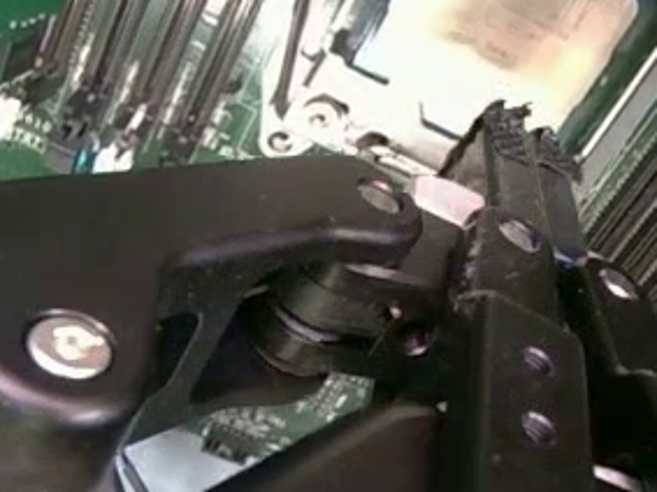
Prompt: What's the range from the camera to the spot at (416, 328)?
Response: 11.4 centimeters

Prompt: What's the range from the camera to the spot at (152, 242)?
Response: 8.7 centimeters

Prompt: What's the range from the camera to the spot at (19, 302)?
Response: 7.4 centimeters

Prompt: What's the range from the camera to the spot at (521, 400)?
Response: 8.4 centimeters

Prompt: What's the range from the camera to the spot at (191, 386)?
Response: 10.0 centimeters

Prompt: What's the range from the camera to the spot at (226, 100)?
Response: 20.0 centimeters

